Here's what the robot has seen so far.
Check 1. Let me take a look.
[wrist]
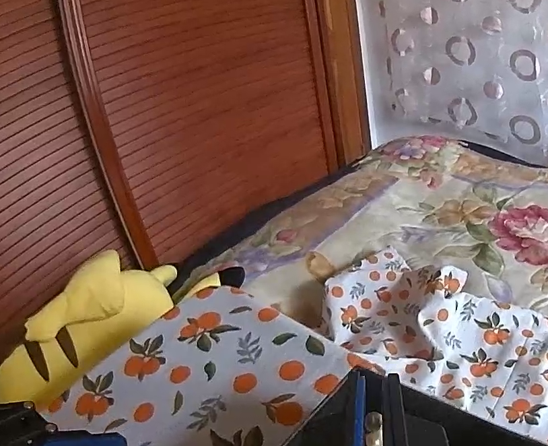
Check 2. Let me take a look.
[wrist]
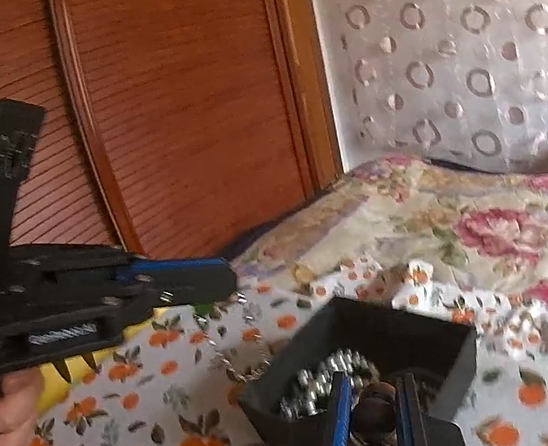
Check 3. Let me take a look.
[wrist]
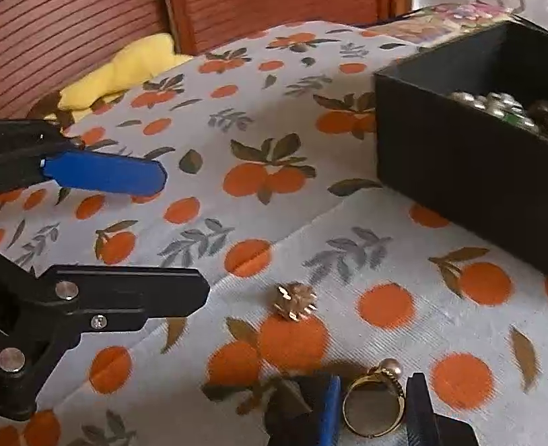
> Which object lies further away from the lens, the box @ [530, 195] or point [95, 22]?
Point [95, 22]
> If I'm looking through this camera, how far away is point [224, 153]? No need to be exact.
Approximately 24 centimetres
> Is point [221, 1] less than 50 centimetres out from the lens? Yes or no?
No
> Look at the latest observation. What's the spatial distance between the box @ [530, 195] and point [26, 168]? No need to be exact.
Approximately 20 centimetres
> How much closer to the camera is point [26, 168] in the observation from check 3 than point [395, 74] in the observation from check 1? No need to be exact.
187 centimetres
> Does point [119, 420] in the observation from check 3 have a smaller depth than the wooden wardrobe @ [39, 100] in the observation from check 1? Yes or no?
Yes
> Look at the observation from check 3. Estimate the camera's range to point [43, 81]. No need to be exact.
Approximately 72 centimetres
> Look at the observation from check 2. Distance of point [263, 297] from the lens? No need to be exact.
Approximately 47 centimetres
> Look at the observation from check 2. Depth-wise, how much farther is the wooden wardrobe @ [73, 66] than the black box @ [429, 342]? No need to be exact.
Approximately 54 centimetres
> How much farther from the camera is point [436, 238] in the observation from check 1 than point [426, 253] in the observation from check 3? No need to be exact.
75 centimetres
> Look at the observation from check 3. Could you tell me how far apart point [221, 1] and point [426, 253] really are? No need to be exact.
Approximately 90 centimetres
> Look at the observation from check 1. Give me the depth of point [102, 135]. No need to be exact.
Approximately 81 centimetres
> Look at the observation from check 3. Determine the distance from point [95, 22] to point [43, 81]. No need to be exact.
Approximately 15 centimetres
